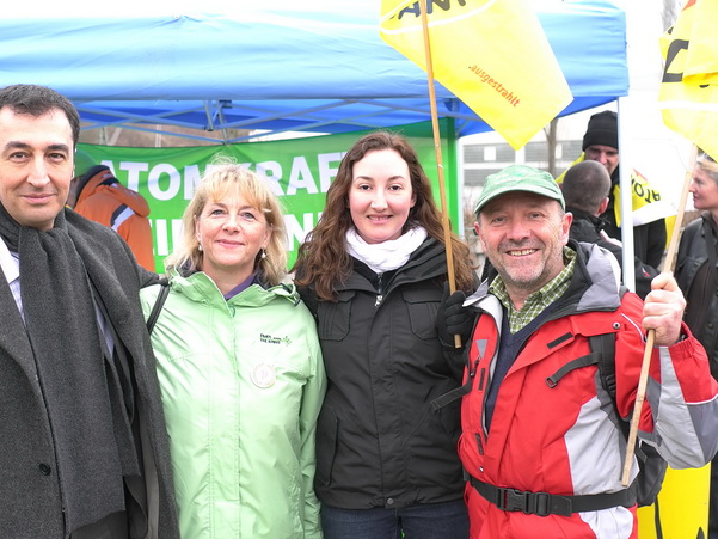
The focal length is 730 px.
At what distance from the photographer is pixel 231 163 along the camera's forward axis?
2492 mm

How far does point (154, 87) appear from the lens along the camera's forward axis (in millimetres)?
3121

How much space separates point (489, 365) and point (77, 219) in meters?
1.27

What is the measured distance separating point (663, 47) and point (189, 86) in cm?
190

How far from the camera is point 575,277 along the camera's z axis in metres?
2.04

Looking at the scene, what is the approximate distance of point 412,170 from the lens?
2.53m

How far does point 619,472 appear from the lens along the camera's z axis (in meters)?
2.00

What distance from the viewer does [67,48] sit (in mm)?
3109

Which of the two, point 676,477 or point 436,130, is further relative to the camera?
point 676,477

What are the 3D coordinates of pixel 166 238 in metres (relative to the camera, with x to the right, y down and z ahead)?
(-1.30, -0.21, 4.83)

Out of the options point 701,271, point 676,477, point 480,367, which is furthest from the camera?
point 701,271

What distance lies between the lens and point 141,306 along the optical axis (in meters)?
2.16

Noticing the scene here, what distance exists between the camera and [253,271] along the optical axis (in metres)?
2.40

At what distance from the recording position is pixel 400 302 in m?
2.36

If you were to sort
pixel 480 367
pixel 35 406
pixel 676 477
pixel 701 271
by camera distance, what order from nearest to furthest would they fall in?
pixel 35 406 < pixel 480 367 < pixel 676 477 < pixel 701 271

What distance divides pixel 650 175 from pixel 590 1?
296cm

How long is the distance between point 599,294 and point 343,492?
1.00 metres

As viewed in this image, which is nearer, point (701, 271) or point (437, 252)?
point (437, 252)

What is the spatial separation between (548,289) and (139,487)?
128cm

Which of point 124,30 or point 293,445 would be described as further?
point 124,30

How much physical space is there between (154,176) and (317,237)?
2704 mm

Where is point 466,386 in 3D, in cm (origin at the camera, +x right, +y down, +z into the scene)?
(32, 35, 220)

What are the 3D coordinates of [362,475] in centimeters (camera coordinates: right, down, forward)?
(1, 65, 228)
